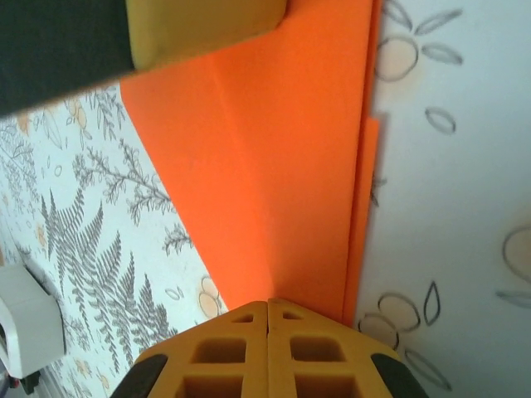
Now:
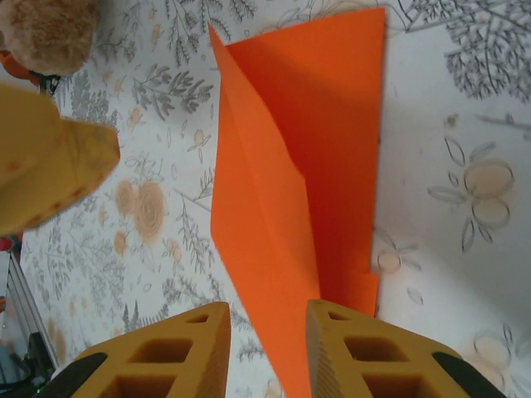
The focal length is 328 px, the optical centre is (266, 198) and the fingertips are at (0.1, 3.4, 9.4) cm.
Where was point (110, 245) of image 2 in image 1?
[14, 123]
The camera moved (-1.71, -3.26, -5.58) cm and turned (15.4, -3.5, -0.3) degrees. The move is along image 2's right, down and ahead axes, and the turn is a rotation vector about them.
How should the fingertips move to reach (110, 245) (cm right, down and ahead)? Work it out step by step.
Match in image 1: (14, 123)
Lens distortion: small
Corrected for the turn = (14, 123) rotated by (-15.4, 3.5, 0.3) degrees = (50, 213)
Parallax in x = 50 − 110 = -60 px
Pixels from centre = 50 − 266 = -216 px
Depth = (focal length × move right − pixels from centre × move ahead) / parallax = (328 × (-1.71) − (-216) × (-5.58)) / (-60) = (-560.88 − 1205.28) / (-60) = -1766.16 / (-60) = 29.4 cm
Right of the camera = (x − centre x) × depth / focal length = (110 − 266) × 29.4 / 328 = -14.0 cm
Down from the camera = (y − centre y) × depth / focal length = (245 − 198) × 29.4 / 328 = 4.2 cm
From the fingertips = (right, down, depth) − fingertips = (-14.0, 4.2, 29.4) − (0.1, 3.4, 9.4) = (-14.1, 0.8, 20.0) cm
If I closed now, would that point be between the fingertips? no
